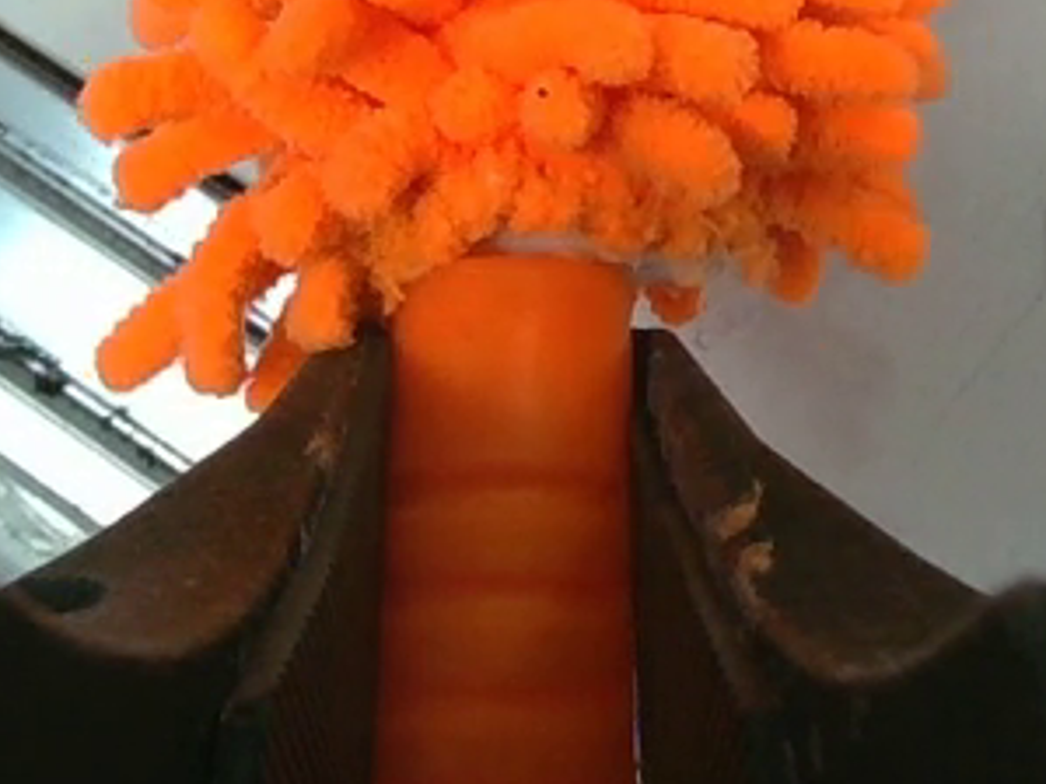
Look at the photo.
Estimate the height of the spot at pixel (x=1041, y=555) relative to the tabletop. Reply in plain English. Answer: It's 0.000 m up.
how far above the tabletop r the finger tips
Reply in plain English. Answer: The drop is 0.090 m.
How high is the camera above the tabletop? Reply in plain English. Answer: The camera is at 0.240 m.
